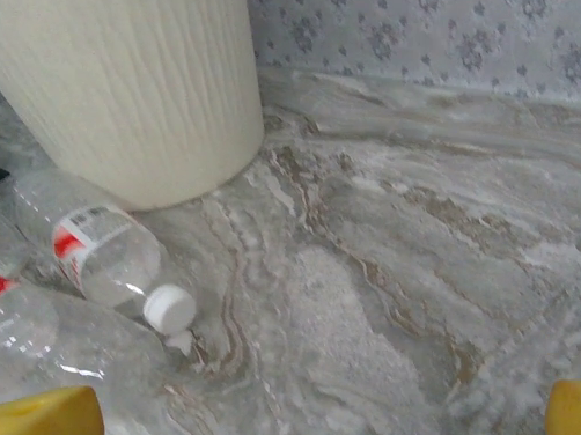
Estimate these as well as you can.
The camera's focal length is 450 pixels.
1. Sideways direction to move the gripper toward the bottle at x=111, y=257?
left
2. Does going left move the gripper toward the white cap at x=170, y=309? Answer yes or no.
Yes
